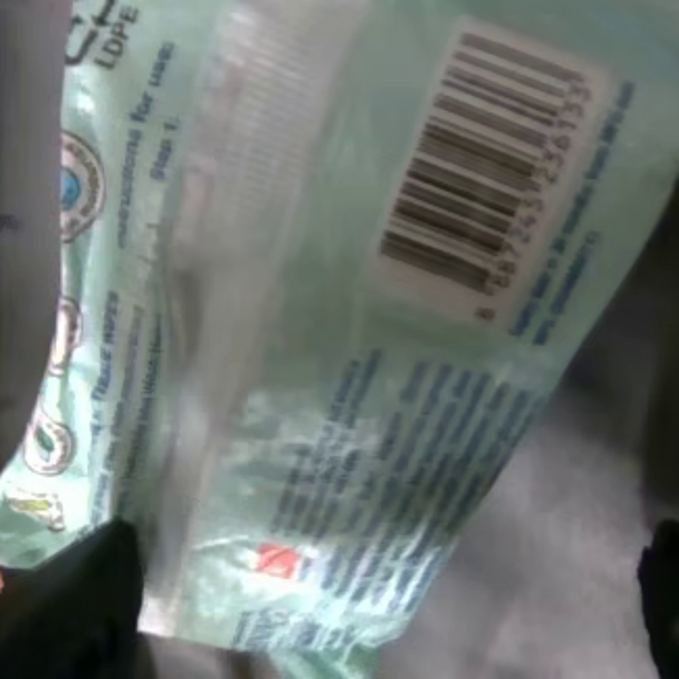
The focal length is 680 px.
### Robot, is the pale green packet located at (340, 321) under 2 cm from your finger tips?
No.

